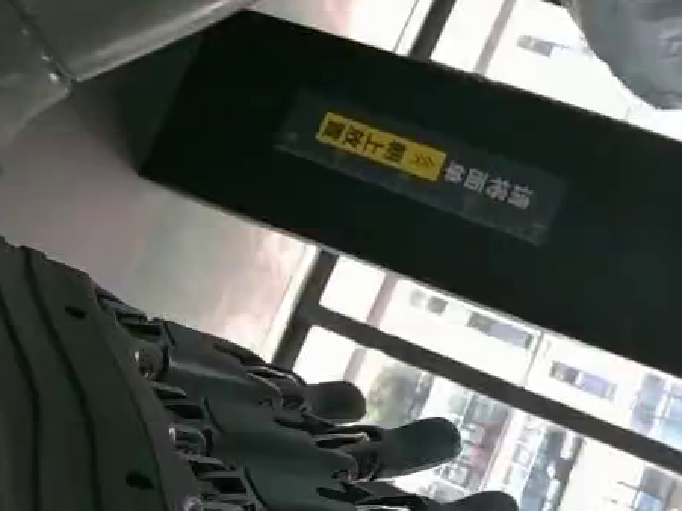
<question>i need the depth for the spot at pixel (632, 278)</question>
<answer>400 millimeters.</answer>
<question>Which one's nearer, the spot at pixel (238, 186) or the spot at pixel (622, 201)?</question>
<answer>The spot at pixel (622, 201).</answer>
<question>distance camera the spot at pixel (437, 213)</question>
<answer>446 millimeters.</answer>
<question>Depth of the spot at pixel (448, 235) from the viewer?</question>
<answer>441 millimeters.</answer>
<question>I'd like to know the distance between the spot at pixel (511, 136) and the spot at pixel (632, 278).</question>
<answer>126 millimeters.</answer>
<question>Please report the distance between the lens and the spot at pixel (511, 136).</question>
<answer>442 millimeters.</answer>
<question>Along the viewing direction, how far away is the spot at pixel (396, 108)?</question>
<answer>471 millimeters.</answer>
